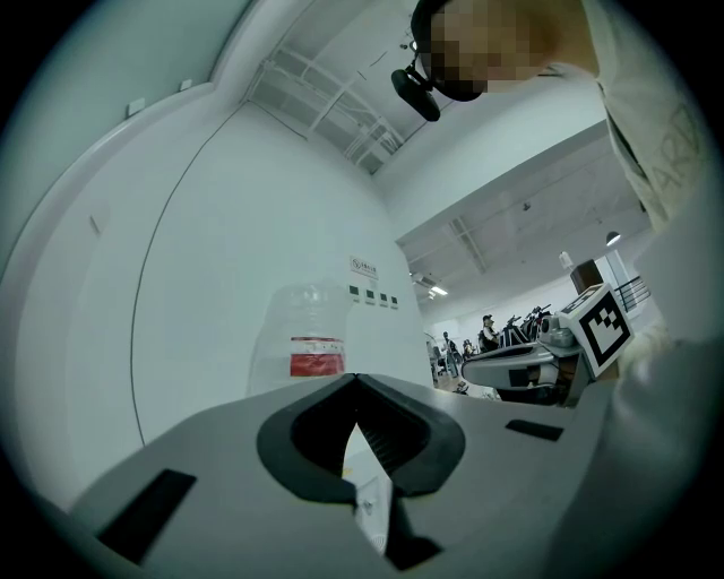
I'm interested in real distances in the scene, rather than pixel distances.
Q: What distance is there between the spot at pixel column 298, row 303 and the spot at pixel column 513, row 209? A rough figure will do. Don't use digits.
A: five hundred five centimetres
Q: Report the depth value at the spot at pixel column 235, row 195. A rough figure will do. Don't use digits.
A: sixty-six centimetres
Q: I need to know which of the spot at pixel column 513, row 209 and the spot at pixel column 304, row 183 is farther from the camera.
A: the spot at pixel column 513, row 209
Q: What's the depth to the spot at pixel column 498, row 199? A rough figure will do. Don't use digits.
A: two hundred eighty-eight centimetres
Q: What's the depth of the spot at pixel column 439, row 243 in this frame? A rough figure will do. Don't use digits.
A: four hundred nine centimetres
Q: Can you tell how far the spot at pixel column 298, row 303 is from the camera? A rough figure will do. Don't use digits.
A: forty-eight centimetres
